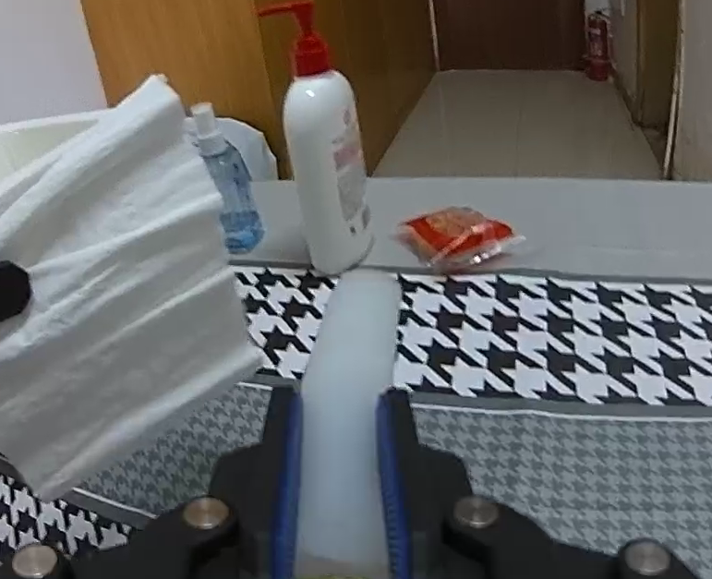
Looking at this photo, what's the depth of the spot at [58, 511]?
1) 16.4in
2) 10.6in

2) 10.6in

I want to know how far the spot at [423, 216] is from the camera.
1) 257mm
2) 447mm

2) 447mm

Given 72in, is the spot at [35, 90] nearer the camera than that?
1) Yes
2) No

1) Yes

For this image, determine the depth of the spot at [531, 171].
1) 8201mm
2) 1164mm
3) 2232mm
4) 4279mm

3) 2232mm

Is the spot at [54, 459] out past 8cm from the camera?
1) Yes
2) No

1) Yes

